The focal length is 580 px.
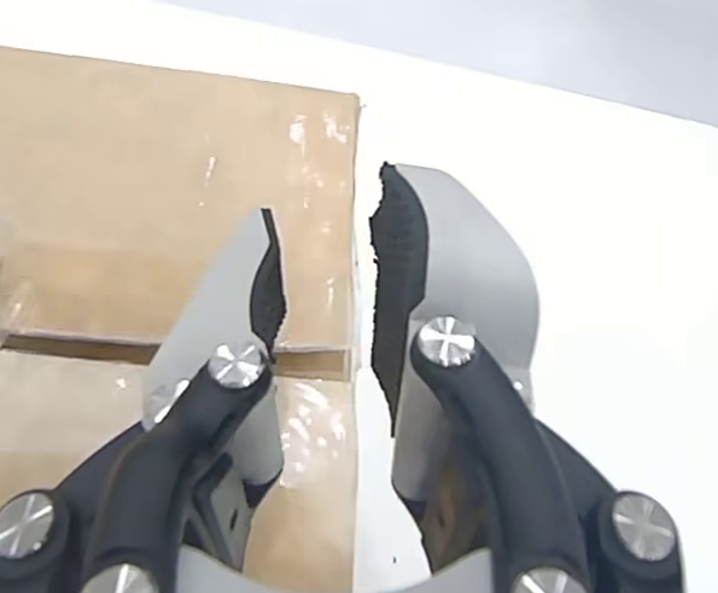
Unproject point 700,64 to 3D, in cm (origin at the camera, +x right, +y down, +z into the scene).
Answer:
(96.9, -65.3, 154.0)

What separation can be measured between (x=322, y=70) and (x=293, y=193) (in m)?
0.280

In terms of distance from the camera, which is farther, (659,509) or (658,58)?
(658,58)

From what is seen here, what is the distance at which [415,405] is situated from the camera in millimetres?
87

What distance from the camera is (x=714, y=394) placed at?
1.307 feet

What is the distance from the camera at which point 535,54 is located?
4.765 ft

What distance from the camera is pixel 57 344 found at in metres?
0.187

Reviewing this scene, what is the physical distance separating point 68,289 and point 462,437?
0.159m

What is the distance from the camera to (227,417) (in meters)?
0.083

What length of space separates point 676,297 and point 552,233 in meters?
0.103

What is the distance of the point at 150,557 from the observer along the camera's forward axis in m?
0.066

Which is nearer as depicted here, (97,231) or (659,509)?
(659,509)

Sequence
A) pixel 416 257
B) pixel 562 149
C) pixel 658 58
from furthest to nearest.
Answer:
pixel 658 58
pixel 562 149
pixel 416 257

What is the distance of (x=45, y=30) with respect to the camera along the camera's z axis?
1.384 feet

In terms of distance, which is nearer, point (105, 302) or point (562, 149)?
point (105, 302)

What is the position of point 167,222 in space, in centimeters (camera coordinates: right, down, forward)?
(-7.0, -2.6, 20.3)

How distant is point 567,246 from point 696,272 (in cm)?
10.6

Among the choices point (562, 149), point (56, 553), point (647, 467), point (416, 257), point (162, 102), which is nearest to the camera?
point (56, 553)

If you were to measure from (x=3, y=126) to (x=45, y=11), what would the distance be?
301 millimetres

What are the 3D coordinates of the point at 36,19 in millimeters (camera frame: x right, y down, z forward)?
(-260, -218, 425)

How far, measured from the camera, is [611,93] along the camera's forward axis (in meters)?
1.435

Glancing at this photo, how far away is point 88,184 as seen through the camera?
205mm

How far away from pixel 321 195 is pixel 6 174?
0.114 meters
